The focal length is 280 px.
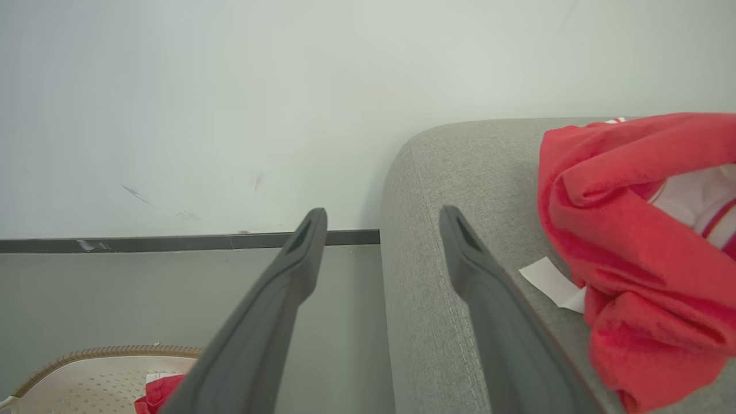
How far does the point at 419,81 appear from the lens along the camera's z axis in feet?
1.400

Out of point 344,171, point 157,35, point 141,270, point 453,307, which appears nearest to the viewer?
point 453,307

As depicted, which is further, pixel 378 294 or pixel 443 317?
pixel 378 294

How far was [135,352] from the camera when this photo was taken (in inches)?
13.28

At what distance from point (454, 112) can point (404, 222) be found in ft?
0.831

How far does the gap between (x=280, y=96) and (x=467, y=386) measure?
43.7 centimetres

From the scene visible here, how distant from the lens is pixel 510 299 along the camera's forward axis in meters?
0.065

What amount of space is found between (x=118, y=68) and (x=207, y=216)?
30.1 centimetres

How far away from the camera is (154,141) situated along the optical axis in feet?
1.586

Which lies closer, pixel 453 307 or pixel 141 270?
pixel 453 307

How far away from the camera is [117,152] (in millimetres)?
493

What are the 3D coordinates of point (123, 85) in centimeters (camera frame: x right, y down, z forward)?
(-37.8, -18.4, 42.2)

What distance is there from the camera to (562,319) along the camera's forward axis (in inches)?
6.31

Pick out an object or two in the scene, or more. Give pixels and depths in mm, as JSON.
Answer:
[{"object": "dark baseboard", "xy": [172, 242], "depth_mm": 639}]

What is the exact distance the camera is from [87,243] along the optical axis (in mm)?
635

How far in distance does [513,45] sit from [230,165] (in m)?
0.500

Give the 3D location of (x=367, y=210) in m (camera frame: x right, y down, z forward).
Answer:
(-0.001, 0.011, 0.598)

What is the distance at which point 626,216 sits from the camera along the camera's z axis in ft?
0.398
